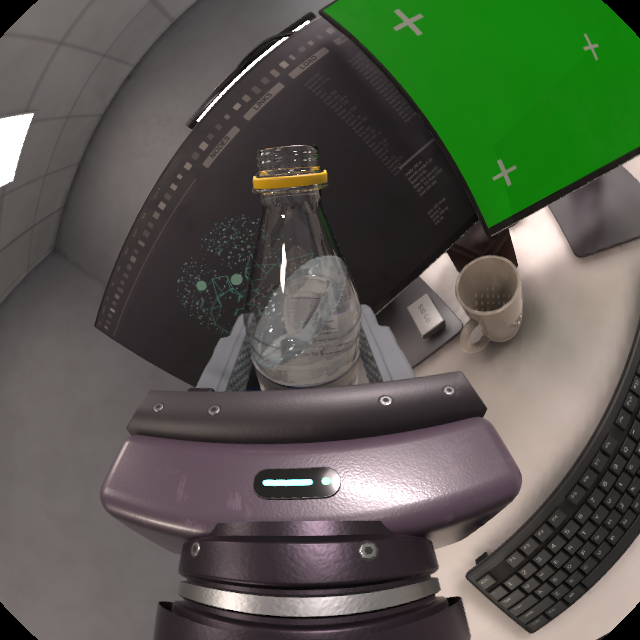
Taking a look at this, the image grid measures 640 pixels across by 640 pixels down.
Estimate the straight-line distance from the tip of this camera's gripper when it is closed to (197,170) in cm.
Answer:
18.6

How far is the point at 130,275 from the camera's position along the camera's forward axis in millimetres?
244

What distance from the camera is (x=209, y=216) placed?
0.23 meters

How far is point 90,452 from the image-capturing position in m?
1.42

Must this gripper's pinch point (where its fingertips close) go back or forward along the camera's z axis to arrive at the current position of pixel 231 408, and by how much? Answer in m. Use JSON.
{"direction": "back", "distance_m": 0.094}

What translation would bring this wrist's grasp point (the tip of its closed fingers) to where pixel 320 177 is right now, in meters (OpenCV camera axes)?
(0.010, -0.055, -0.078)

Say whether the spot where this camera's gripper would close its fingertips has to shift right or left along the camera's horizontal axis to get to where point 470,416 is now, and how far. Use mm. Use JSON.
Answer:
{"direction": "right", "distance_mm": 53}

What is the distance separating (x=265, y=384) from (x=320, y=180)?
101 mm

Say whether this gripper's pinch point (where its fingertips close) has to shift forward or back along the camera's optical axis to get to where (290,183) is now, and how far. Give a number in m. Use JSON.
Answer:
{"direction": "back", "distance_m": 0.082}

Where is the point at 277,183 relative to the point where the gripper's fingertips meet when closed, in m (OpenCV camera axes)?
(-0.005, -0.050, -0.082)

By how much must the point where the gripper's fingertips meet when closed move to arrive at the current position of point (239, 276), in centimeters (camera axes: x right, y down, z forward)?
(-7.9, -5.0, 10.9)

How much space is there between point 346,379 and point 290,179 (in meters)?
0.10

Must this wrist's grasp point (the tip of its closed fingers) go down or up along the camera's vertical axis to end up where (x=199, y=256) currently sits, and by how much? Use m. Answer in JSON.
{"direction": "up", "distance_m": 0.070}

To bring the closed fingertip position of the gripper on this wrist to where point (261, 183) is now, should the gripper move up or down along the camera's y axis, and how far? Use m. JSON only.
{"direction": "up", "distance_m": 0.052}

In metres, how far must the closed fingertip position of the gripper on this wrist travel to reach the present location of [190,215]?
0.17

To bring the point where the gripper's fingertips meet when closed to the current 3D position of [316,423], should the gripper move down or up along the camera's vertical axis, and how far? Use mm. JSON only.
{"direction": "down", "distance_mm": 25}

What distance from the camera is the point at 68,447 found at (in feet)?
4.13

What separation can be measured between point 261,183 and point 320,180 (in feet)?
0.07

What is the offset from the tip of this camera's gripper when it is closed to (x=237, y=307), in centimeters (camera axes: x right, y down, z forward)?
(-8.8, -1.7, 13.0)

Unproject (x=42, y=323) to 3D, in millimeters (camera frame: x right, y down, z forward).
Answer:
(-2955, 37, 1581)
